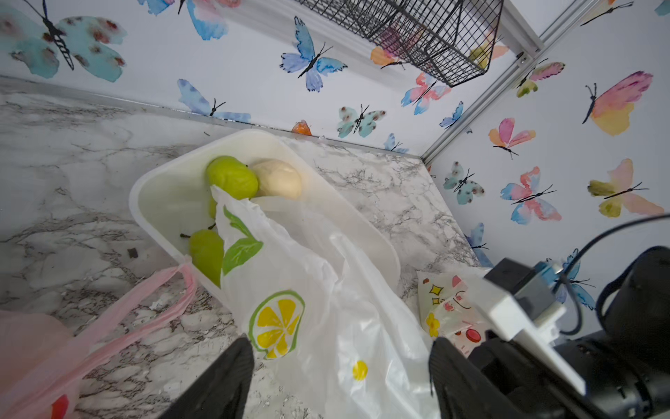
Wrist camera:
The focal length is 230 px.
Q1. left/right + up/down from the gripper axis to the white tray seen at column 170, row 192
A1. The in-plane displacement from the gripper axis to the white tray seen at column 170, row 192 amounts to 237 millimetres to the left and 37 millimetres down.

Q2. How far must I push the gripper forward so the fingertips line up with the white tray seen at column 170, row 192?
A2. Measured along the approach axis, the fingertips are short of the white tray by 247 millimetres.

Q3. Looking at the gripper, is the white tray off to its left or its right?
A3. From the hand's current position, the white tray is to the left.

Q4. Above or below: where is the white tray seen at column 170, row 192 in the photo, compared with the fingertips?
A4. The white tray seen at column 170, row 192 appears above the fingertips in the photo.

